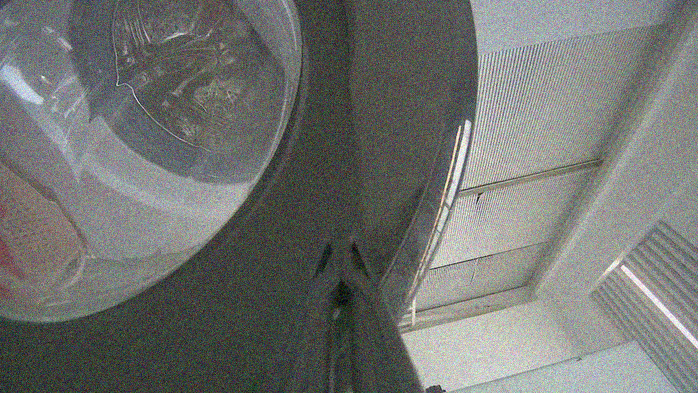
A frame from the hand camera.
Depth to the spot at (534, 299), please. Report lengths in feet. 8.1 ft, roughly.
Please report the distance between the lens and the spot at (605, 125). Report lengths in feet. Its depth is about 5.1 ft.
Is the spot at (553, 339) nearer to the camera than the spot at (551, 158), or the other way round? The closer one is the spot at (551, 158).
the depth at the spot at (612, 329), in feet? I'd estimate 6.1 ft.
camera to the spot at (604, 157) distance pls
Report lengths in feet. Depth: 5.6 ft.
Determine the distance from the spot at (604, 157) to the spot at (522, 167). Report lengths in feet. 1.9 ft
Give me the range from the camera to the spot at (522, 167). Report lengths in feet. Roughly 5.6 ft.
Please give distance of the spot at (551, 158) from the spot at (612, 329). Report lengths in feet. About 4.6 ft, straight-line.
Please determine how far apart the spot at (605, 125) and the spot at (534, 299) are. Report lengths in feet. About 5.5 ft, straight-line.
